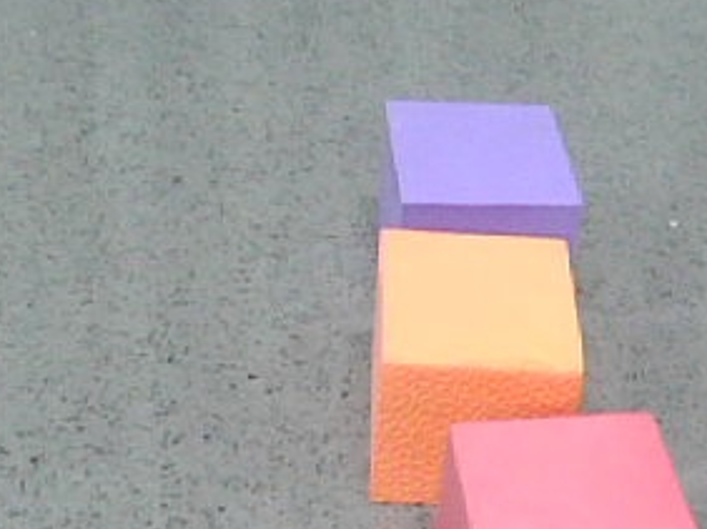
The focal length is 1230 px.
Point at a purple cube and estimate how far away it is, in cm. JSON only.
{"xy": [470, 169], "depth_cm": 41.1}
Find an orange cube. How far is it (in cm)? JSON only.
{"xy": [475, 332], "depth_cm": 35.2}
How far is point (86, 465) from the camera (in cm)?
37.7
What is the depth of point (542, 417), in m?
0.333
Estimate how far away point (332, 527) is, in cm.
37.1
